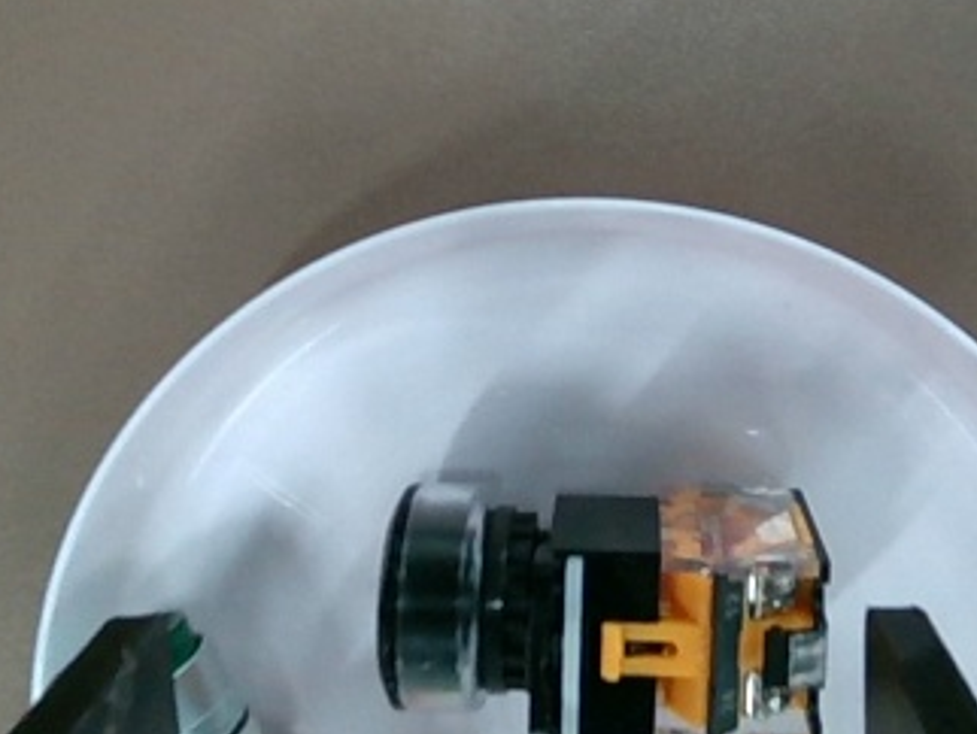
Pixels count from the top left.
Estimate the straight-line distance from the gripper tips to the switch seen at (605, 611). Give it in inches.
0.6 inches
